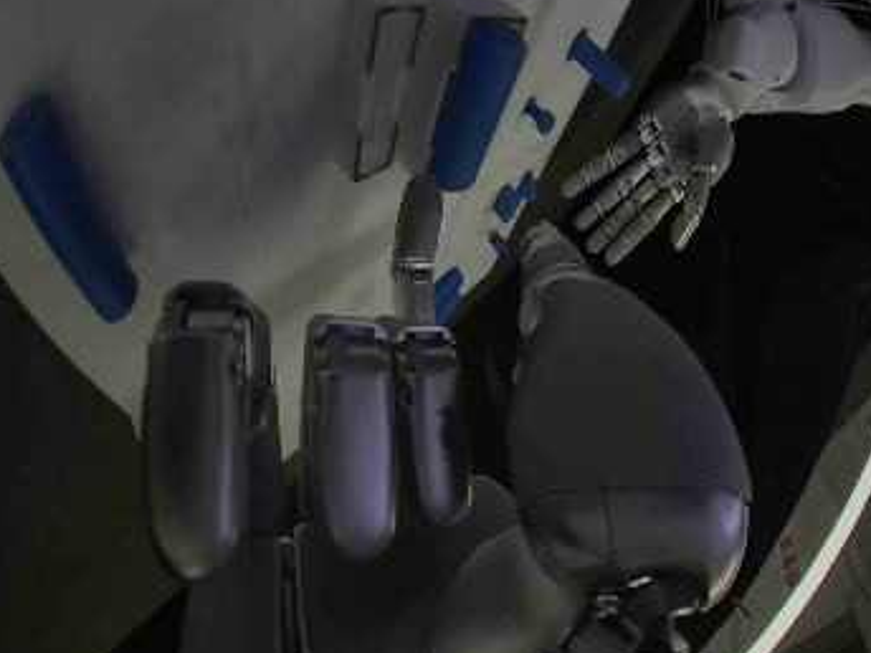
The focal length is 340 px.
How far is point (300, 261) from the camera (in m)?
0.138
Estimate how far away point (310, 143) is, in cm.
10.5
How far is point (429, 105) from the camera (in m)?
0.121
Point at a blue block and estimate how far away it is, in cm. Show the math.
Pixel: (477, 94)
Endpoints: (443, 94), (500, 114)
Size in pixels = sqrt((500 - 443)^2 + (114 - 94)^2) = 60 px
True size: about 2.2 cm
Distance from the camera = focal length * true size / size in pixels = 340 * 2.2 / 60 = 12.5 cm
